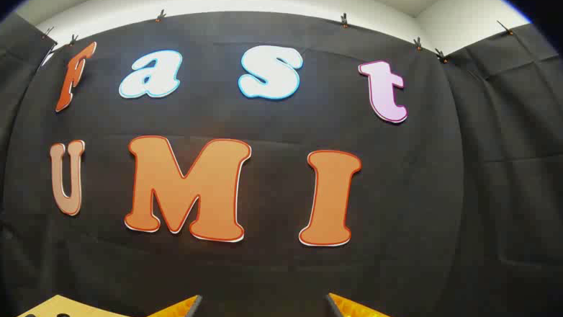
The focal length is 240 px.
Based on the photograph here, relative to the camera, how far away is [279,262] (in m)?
0.605

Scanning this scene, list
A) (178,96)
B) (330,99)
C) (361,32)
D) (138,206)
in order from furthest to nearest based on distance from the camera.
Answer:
(361,32) → (330,99) → (178,96) → (138,206)

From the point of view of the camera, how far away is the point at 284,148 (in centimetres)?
66.1

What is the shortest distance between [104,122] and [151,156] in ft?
0.794

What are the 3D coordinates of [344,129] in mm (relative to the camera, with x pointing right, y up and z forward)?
(201, 110, 717)

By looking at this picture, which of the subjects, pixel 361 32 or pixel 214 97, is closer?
pixel 214 97

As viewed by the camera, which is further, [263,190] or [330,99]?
[330,99]

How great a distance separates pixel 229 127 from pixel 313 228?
16.14 inches

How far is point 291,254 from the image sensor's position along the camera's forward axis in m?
0.616

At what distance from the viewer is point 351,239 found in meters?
0.664

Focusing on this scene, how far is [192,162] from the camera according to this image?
0.602 meters

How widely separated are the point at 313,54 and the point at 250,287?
2.944 feet

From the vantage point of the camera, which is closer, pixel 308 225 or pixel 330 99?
pixel 308 225

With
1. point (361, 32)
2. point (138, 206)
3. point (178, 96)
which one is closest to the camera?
point (138, 206)

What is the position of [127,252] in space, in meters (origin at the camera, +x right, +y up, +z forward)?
(-0.467, -0.304, 0.525)

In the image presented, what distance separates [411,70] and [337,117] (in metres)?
0.529

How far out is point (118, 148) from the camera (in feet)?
1.889

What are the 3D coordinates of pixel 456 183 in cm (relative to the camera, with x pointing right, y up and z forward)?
(72.8, -7.4, 75.0)

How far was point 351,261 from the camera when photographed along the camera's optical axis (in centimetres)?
65.5

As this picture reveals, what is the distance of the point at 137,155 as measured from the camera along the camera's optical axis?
1.893ft

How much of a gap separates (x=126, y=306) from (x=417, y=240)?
1087 millimetres

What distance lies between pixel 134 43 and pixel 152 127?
43.8 centimetres

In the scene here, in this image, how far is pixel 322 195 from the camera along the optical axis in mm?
659
